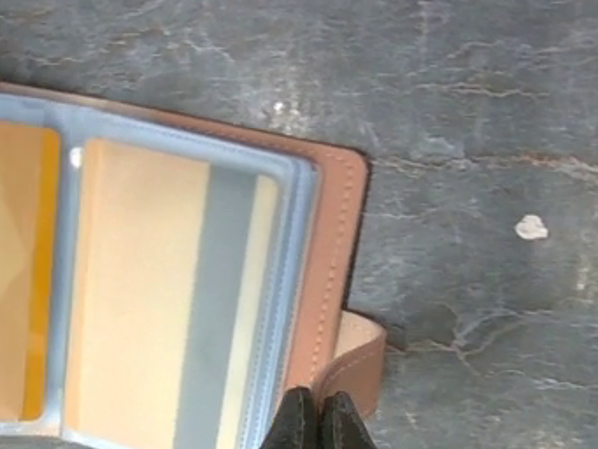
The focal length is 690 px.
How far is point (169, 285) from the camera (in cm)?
18.9
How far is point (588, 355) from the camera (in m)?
0.173
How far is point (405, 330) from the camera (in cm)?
18.3
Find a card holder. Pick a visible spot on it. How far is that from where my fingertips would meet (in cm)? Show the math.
Where the fingertips would meet: pixel (318, 408), depth ≈ 14.9 cm
Card holder: pixel (6, 262), depth ≈ 18.6 cm
Forward = object depth − fingertip depth = 18.6 − 14.9 = 3.7 cm
Right of the fingertips ≈ -8.5 cm
Down from the fingertips ≈ -3.5 cm
Straight-line distance = √(forward² + right² + down²) = √(3.7² + (-8.5)² + (-3.5)²) = 9.9 cm
